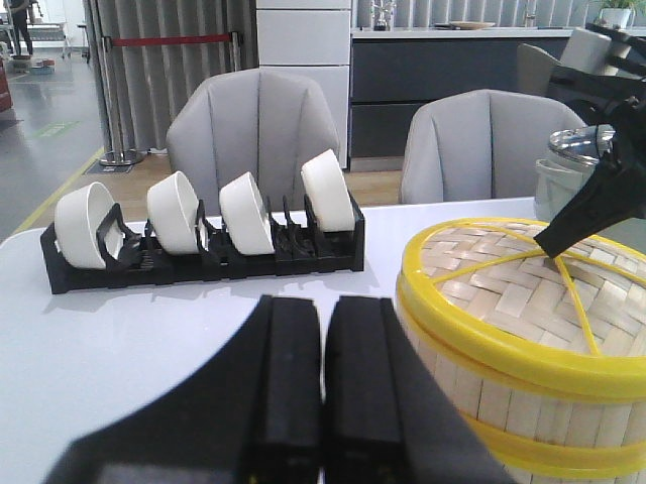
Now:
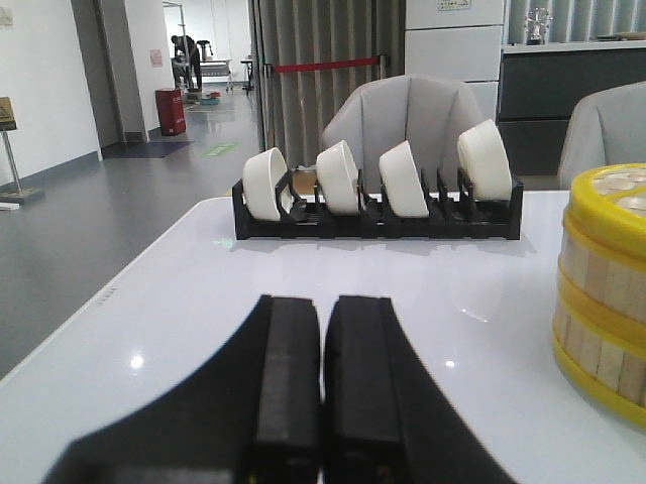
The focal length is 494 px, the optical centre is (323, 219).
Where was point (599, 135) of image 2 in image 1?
[434, 145]
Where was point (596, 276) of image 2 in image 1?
[425, 363]
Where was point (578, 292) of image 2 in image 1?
hidden
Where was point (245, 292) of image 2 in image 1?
[58, 377]
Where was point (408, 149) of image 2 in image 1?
[249, 183]
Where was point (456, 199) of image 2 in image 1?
[304, 225]
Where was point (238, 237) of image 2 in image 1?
[54, 291]
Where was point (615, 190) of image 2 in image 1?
[441, 269]
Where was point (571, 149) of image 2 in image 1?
[411, 160]
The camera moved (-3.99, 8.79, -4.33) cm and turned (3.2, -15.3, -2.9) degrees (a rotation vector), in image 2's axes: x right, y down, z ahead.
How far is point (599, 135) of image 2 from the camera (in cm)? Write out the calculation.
In image 1: (434, 145)
Lens distortion: small
Without the rotation = (434, 145) rotated by (-3.2, 15.3, 2.9) degrees = (587, 177)
Parallax in y = 177 - 135 = 42 px
Pixels from centre = 177 - 219 = -42 px
Depth = (focal length * move down - pixels from centre * move ahead) / parallax = (494 * 8.79 - (-42) * (-4.33)) / 42 = (4342.26 - 181.86) / 42 = 4160.4 / 42 = 99.1 cm
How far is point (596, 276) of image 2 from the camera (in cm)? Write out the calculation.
In image 1: (425, 363)
Lens distortion: small
Without the rotation = (425, 363) rotated by (-3.2, 15.3, 2.9) degrees = (569, 419)
Parallax in y = 419 - 276 = 143 px
Pixels from centre = 419 - 219 = 200 px
Depth = (focal length * move down - pixels from centre * move ahead) / parallax = (494 * 8.79 - 200 * (-4.33)) / 143 = (4342.26 - (-866)) / 143 = 5208.26 / 143 = 36.4 cm
